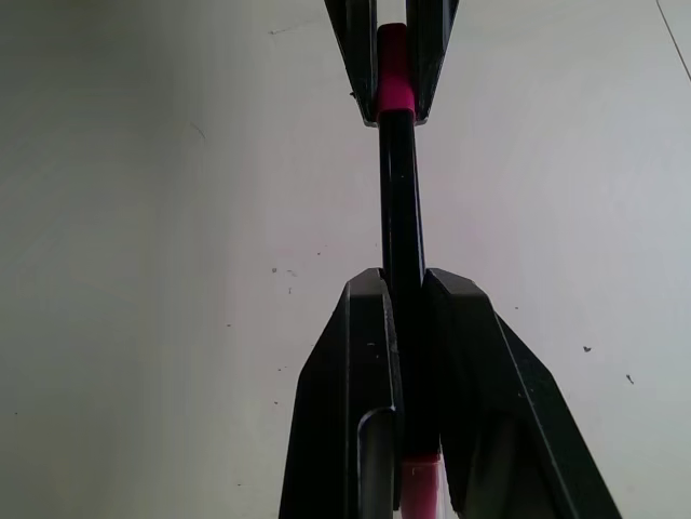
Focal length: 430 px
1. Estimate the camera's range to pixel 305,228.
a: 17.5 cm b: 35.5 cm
a: 17.5 cm
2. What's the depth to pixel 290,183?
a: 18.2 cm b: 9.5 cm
a: 18.2 cm
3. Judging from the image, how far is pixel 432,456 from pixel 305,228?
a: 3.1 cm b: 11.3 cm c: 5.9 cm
b: 11.3 cm
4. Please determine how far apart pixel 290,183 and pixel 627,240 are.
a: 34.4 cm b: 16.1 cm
b: 16.1 cm
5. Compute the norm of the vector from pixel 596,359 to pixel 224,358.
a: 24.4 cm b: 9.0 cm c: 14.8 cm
c: 14.8 cm
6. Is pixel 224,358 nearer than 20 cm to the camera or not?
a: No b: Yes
b: Yes
